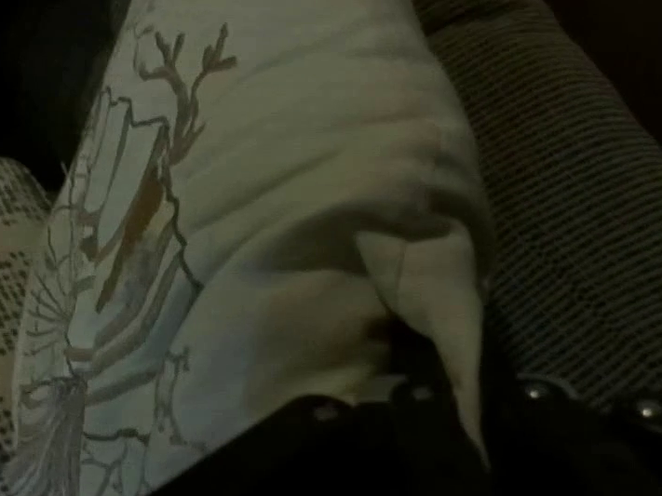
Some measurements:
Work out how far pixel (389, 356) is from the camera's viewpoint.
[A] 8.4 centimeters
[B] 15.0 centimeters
B
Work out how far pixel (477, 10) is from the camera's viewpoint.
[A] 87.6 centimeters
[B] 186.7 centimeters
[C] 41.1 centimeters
C
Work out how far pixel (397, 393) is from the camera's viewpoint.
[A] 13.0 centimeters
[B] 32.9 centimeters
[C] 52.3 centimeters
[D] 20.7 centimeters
A
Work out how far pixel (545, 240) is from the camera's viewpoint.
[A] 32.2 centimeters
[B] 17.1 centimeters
A
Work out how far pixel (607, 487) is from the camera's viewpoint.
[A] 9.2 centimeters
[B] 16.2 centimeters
A
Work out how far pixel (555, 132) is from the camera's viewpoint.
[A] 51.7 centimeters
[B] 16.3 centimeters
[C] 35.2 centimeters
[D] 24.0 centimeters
C
